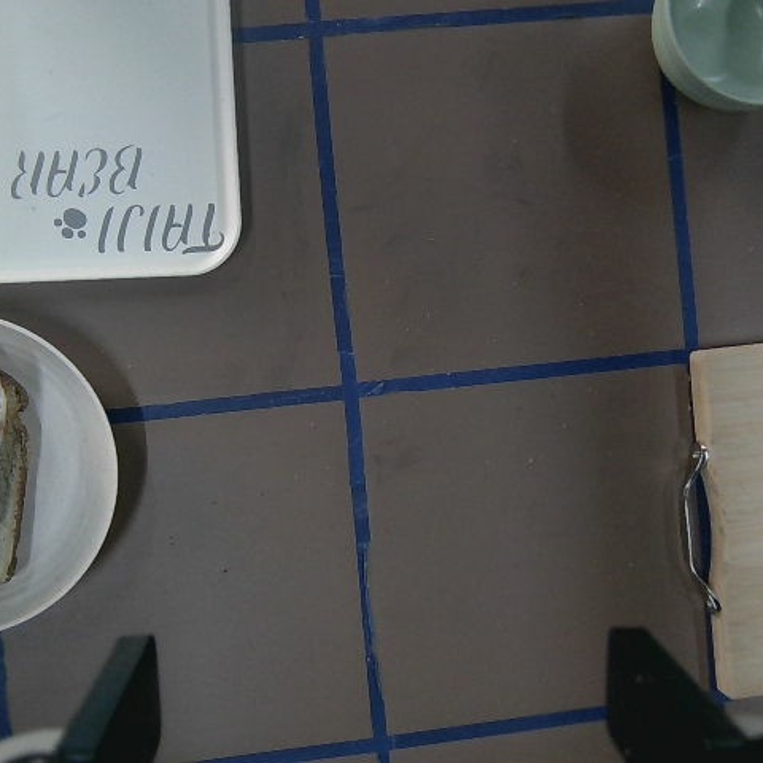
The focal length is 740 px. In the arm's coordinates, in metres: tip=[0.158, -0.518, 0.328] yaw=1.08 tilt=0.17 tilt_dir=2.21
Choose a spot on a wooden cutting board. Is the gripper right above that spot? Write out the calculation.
Wooden cutting board: at (759, 393)
Where the gripper would land: (307, 490)
Offset right in the picture ≈ 0.303 m
Offset up in the picture ≈ 0.059 m
Picture right, in the arm's axes = (cos(yaw), sin(yaw)) = (cos(1.08), sin(1.08)) = (0.471, 0.882)
Picture up, in the arm's axes = (-sin(yaw), cos(yaw)) = (-0.882, 0.471)
Move = offset right × picture right + offset up × picture up = 0.303 × (0.471, 0.882) + 0.059 × (-0.882, 0.471) = (0.091, 0.295) m
New position = tip + move = (0.158, -0.518) + (0.091, 0.295) = (0.249, -0.223) m
Distance to move = √(0.091² + 0.295²) = 0.309 m
Lined up (within 0.02 m)? 0.309 ≥ 0.02, so no
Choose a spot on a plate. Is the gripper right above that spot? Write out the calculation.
Plate: at (73, 460)
Where the gripper would land: (307, 490)
Offset right in the picture ≈ -0.150 m
Offset up in the picture ≈ 0.023 m
Picture right, in the arm's axes = (cos(yaw), sin(yaw)) = (cos(1.08), sin(1.08)) = (0.471, 0.882)
Picture up, in the arm's axes = (-sin(yaw), cos(yaw)) = (-0.882, 0.471)
Move = offset right × picture right + offset up × picture up = -0.150 × (0.471, 0.882) + 0.023 × (-0.882, 0.471) = (-0.091, -0.121) m
New position = tip + move = (0.158, -0.518) + (-0.091, -0.121) = (0.067, -0.639) m
Distance to move = √((-0.091)² + (-0.121)²) = 0.151 m
Lined up (within 0.02 m)? 0.151 ≥ 0.02, so no
